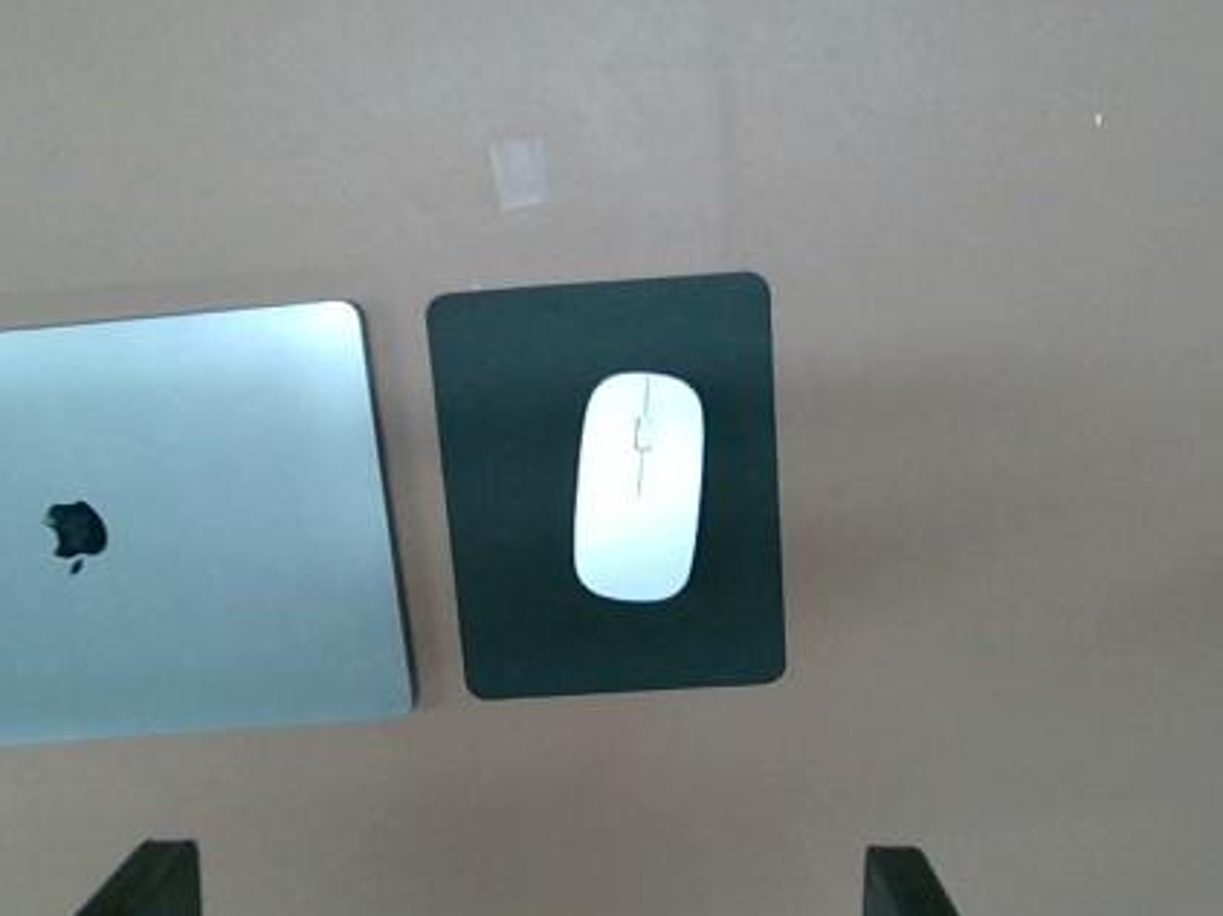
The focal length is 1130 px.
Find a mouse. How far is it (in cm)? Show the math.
Pixel: (644, 421)
Edges: (630, 602), (647, 373)
Size in pixels = √((647 − 630)² + (602 − 373)²) = 230 px
Physical size ≈ 11.4 cm
Depth = focal length × physical size / size in pixels = 1130 × 11.4 / 230 = 56.0 cm
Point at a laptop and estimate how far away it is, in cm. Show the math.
Pixel: (85, 529)
Edges: (59, 328), (96, 735)
Size in pixels = √((96 − 59)² + (735 − 328)²) = 409 px
Physical size ≈ 21.1 cm
Depth = focal length × physical size / size in pixels = 1130 × 21.1 / 409 = 58.3 cm
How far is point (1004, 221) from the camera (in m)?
0.514
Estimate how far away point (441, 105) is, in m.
0.508
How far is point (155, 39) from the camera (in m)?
0.504
